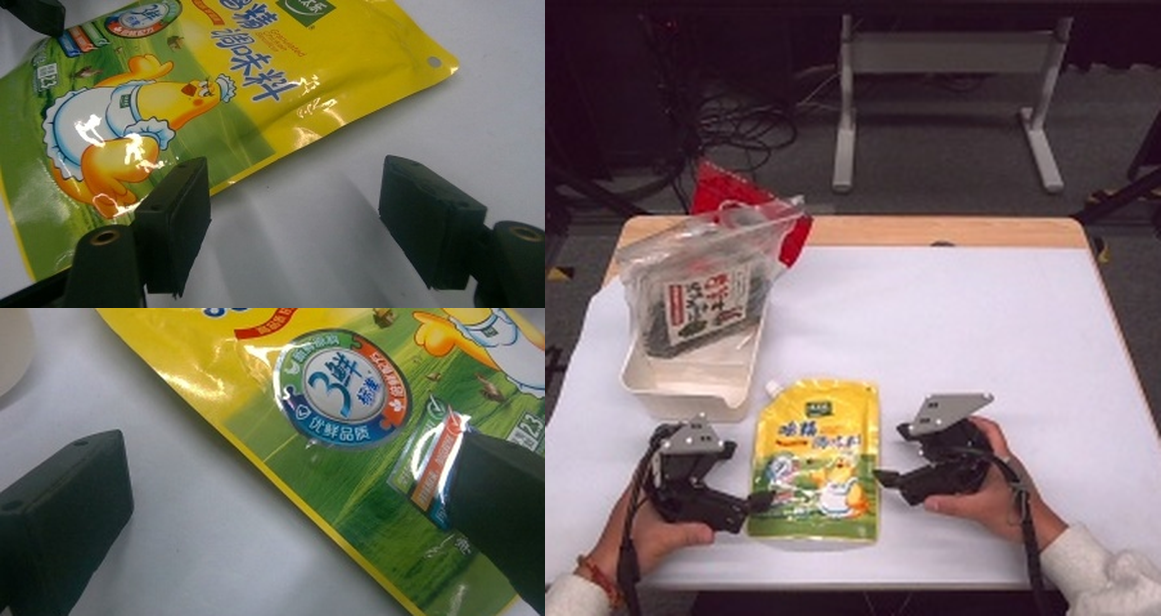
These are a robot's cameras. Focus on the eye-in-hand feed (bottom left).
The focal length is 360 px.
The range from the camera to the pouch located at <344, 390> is 10.7 cm.
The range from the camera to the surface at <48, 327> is 11.4 cm.
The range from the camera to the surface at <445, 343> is 12.3 cm.
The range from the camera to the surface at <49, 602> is 6.0 cm.
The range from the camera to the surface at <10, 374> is 9.5 cm.
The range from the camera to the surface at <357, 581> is 10.3 cm.
